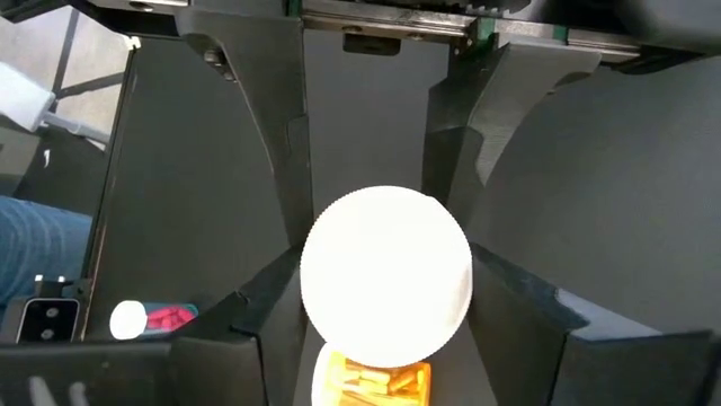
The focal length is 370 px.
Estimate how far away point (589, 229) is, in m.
0.232
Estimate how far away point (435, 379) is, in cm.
23.9
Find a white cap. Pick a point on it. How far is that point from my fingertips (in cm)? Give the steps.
Where the fingertips would meet: pixel (394, 265), depth ≈ 10.9 cm
White cap: pixel (328, 283), depth ≈ 9.1 cm
Ahead = object depth − fingertip depth = 9.1 − 10.9 = -1.8 cm
Right of the fingertips ≈ -1.8 cm
Down from the fingertips ≈ 0.1 cm
Total distance = √(ahead² + right² + down²) = √((-1.8)² + (-1.8)² + 0.1²) = 2.5 cm
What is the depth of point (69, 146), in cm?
107.9
